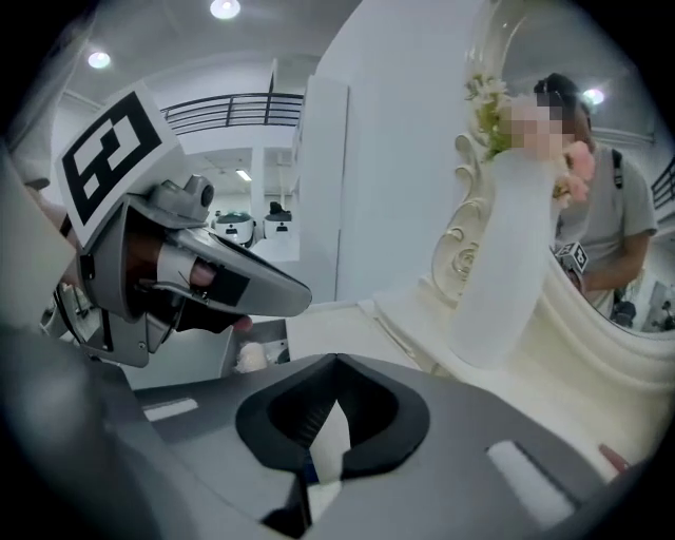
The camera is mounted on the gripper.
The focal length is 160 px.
The distance separating the surface at [323, 330] and the open drawer at pixel [253, 348] is roughly 11.3 cm.
Comparing the surface at [274, 333] and the open drawer at pixel [253, 348], the smaller distance from the camera belongs to the open drawer at pixel [253, 348].
The z-distance from the camera to the surface at [297, 266] is 97.3 cm.
The straight-line distance between the surface at [274, 333] and the surface at [213, 261] is 24.3 cm.
The surface at [339, 171] lies at roughly 82.9 cm from the camera.
